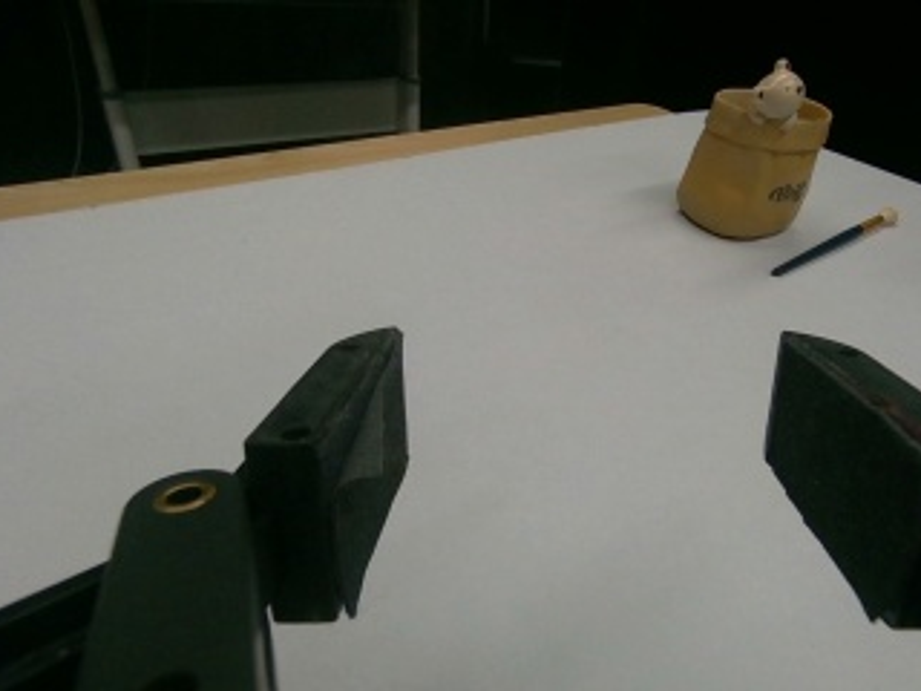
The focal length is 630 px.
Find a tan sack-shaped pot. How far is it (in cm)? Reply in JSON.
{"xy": [755, 174], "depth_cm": 37.7}
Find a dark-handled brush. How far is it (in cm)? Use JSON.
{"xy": [830, 243], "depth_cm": 41.0}
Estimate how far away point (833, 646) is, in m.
0.182
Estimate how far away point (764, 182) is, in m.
0.379
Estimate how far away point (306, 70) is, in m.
1.530
